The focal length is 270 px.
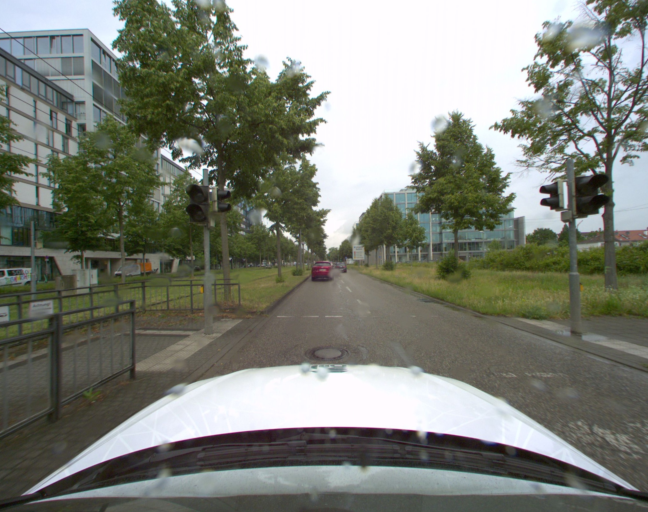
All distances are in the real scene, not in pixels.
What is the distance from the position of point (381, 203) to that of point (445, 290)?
96.4ft

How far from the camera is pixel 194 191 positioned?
551 cm

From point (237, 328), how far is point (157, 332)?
1638 mm

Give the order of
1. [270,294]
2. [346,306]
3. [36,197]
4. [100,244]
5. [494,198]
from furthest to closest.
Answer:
1. [36,197]
2. [100,244]
3. [494,198]
4. [270,294]
5. [346,306]

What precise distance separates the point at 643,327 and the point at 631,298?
195 cm

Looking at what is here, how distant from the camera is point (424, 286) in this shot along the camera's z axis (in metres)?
13.8

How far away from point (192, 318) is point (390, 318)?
5.37 m

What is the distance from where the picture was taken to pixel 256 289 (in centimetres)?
1382

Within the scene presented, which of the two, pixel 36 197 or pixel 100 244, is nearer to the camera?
pixel 100 244

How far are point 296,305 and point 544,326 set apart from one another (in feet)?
22.6

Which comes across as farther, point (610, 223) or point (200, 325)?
point (610, 223)

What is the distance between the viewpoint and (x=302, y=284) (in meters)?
19.2

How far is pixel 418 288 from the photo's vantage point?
13.9m

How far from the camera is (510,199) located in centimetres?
1739

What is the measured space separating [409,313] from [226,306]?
17.8 feet

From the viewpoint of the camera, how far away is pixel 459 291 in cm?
1085

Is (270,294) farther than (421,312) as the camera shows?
Yes

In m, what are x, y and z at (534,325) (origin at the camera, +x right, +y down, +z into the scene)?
(4.78, 1.57, 6.25)

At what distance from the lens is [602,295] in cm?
789

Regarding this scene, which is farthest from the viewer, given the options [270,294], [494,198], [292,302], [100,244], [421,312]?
[100,244]

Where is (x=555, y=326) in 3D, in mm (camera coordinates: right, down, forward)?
(5137, 1542, 6120)

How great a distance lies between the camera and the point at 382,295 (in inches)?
495

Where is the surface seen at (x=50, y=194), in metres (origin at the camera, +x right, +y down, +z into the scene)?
(-39.24, -8.61, 38.78)
